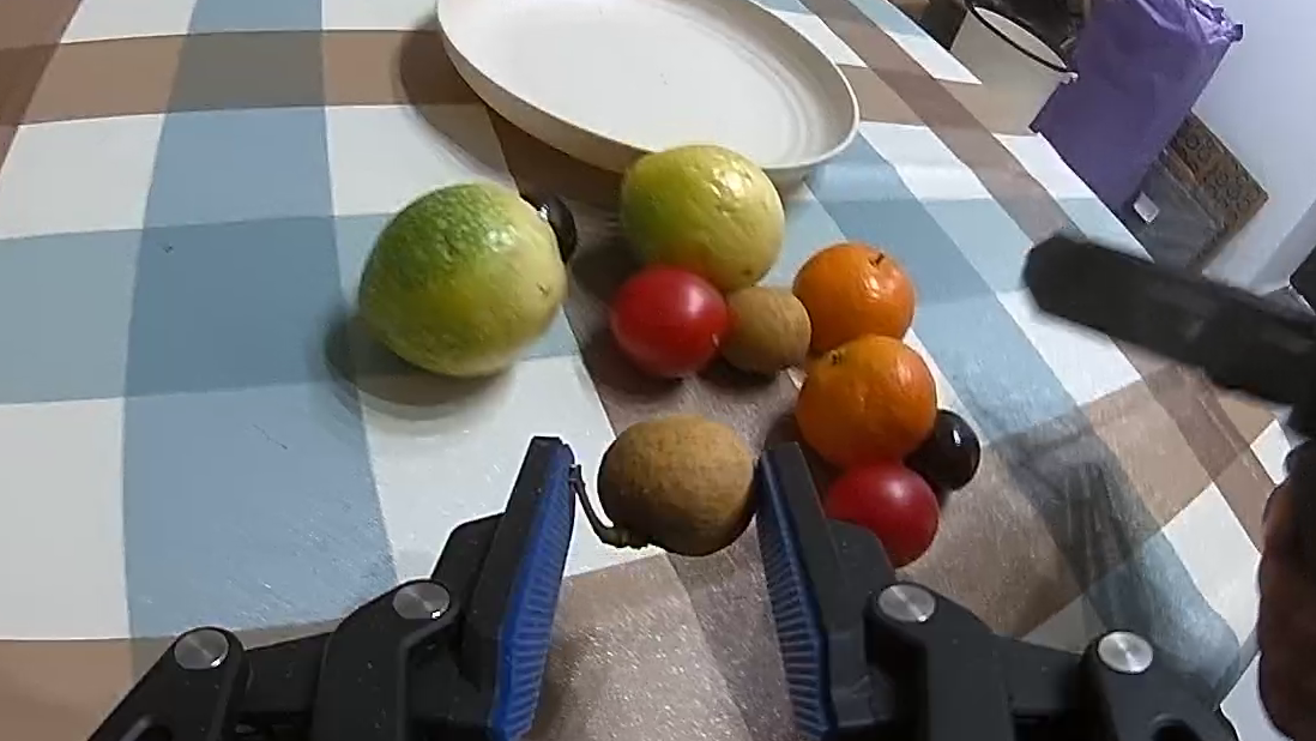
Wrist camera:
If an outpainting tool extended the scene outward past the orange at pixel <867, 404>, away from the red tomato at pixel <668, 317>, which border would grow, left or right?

right

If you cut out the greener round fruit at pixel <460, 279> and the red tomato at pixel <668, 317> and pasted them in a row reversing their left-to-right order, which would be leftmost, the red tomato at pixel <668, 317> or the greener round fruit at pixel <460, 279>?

the red tomato

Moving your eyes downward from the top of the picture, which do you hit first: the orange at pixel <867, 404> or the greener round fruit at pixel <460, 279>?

the greener round fruit

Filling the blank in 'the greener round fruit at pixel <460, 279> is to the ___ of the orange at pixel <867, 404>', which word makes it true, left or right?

left

